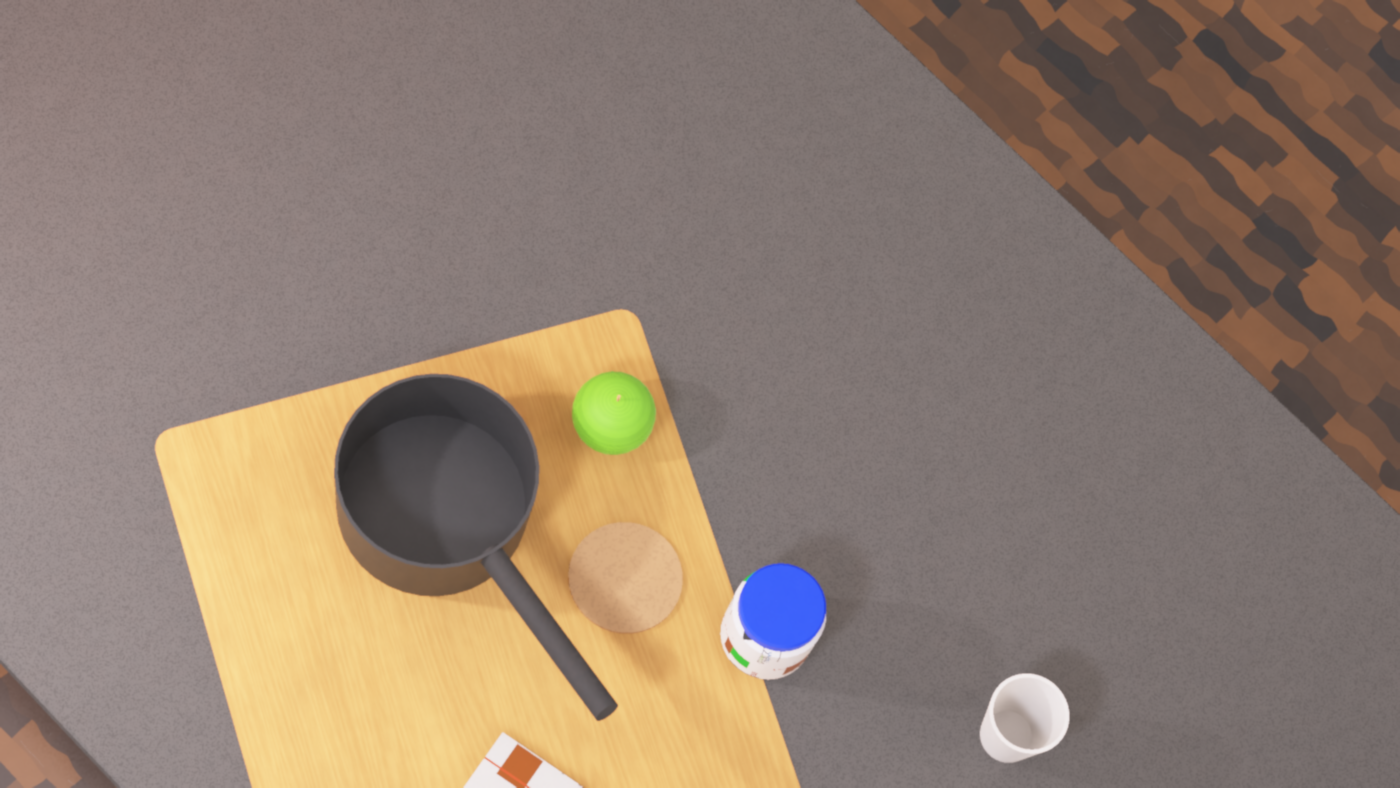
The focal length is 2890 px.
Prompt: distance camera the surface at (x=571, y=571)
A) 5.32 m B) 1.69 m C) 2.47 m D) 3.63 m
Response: C

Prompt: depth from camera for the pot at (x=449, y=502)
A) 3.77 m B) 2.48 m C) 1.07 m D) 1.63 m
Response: B

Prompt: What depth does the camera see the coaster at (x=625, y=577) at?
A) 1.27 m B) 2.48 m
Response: B

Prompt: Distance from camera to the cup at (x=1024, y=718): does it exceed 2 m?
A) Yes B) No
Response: A

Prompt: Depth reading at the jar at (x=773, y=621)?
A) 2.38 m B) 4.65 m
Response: A

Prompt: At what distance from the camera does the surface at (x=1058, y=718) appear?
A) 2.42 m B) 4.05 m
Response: A

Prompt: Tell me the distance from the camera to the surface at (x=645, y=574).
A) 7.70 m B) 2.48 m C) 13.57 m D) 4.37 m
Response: B

